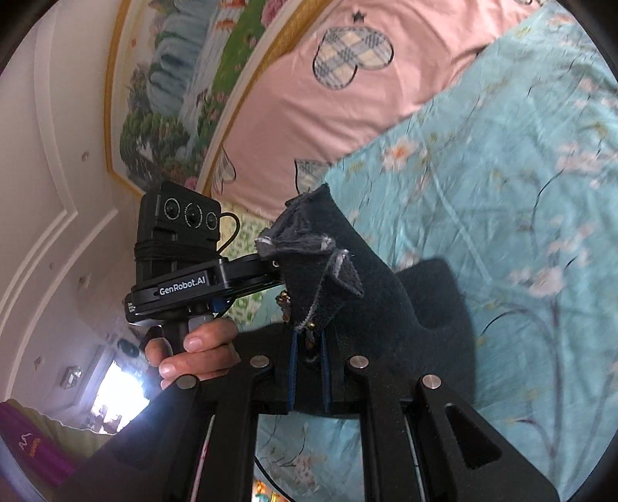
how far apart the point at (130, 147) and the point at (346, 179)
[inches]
57.6 in.
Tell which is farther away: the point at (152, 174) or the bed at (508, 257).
The point at (152, 174).
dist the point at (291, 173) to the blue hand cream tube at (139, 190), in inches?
Not found.
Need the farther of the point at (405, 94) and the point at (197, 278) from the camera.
The point at (405, 94).
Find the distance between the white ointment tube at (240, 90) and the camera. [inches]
Not in this picture.
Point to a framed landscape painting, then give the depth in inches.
(180, 88), 30.3 in
